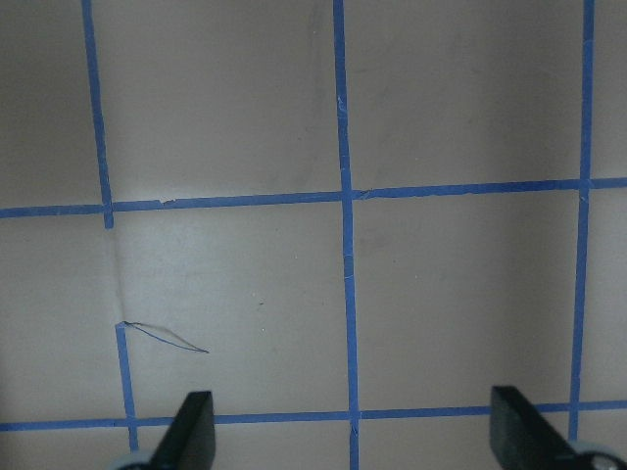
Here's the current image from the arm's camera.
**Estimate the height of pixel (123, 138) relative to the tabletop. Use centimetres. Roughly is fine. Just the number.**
0

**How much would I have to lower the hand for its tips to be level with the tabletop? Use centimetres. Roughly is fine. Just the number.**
31

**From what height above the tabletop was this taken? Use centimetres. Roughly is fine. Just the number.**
46

